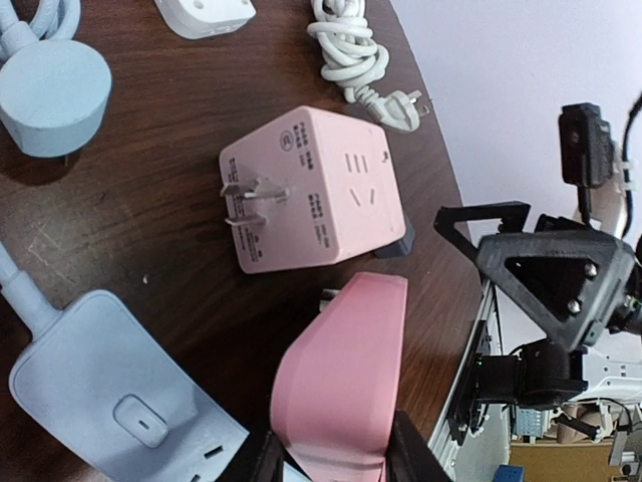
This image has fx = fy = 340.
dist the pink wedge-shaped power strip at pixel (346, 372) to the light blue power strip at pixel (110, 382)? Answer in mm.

67 millimeters.

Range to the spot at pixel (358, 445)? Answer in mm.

73 millimeters.

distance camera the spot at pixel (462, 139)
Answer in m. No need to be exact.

0.48 meters.

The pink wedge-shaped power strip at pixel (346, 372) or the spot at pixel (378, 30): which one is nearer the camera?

The pink wedge-shaped power strip at pixel (346, 372).

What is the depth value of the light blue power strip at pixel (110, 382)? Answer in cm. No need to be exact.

8 centimeters.

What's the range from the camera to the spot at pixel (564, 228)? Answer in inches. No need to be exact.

7 inches.

